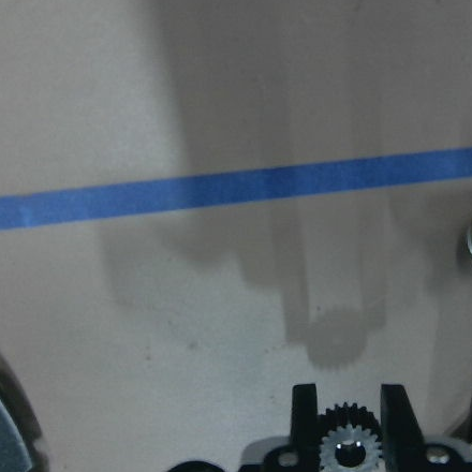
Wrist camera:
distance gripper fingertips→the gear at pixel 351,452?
1.4 centimetres

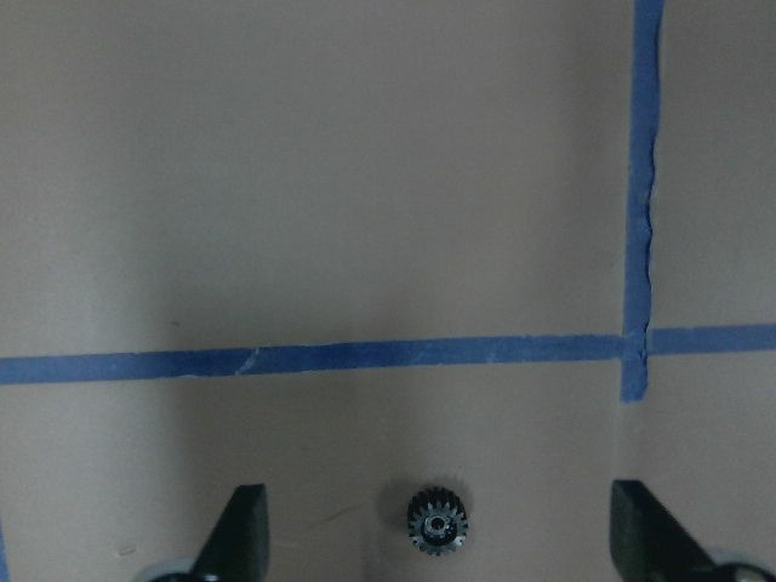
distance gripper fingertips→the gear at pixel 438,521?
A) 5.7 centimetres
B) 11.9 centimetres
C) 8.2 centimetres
A

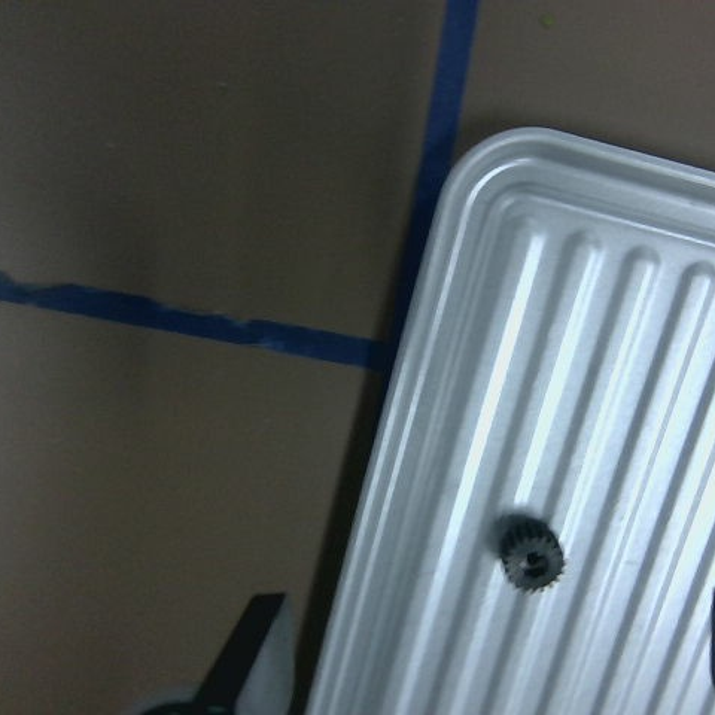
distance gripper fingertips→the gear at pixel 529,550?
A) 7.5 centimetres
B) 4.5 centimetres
A

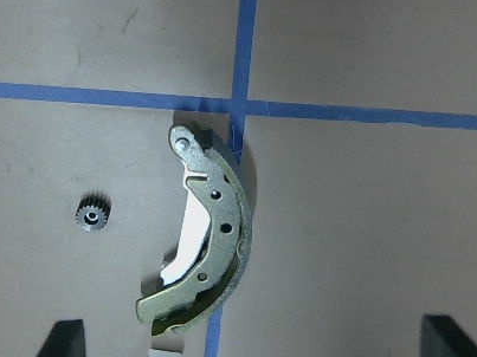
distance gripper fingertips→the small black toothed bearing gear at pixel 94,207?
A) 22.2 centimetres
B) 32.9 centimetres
A

